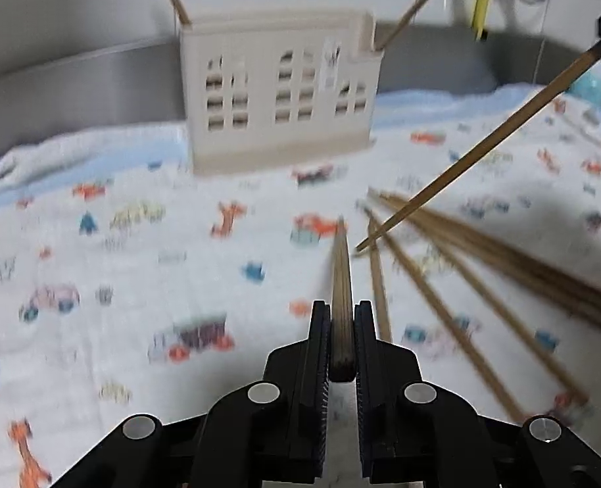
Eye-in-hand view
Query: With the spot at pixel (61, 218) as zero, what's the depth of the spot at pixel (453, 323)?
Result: about -7.4 centimeters
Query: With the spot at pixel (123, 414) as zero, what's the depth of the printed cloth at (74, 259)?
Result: about 8.8 centimeters
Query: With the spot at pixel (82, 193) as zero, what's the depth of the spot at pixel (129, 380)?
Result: about -13.7 centimeters
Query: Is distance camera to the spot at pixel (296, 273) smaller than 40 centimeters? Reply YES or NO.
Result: YES
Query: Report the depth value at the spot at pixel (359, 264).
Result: about 29.4 centimeters
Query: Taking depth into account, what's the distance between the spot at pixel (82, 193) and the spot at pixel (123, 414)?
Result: about 23.6 centimeters
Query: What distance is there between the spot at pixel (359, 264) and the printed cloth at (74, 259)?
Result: about 22.3 centimeters
